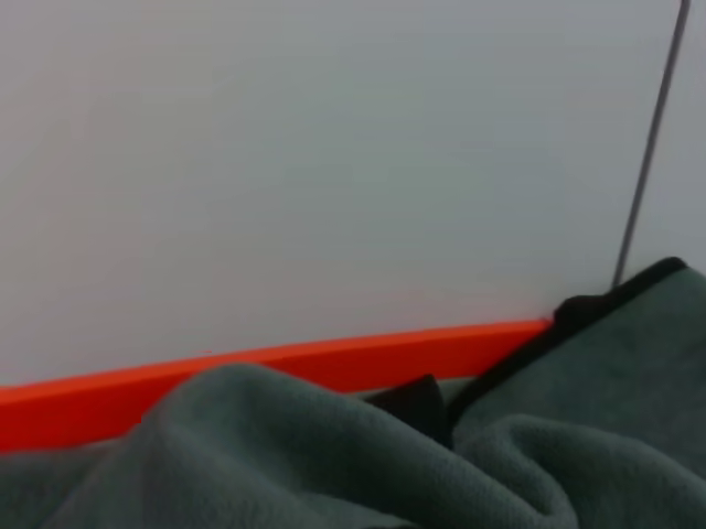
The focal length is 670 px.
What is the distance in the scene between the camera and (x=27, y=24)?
25.5 cm

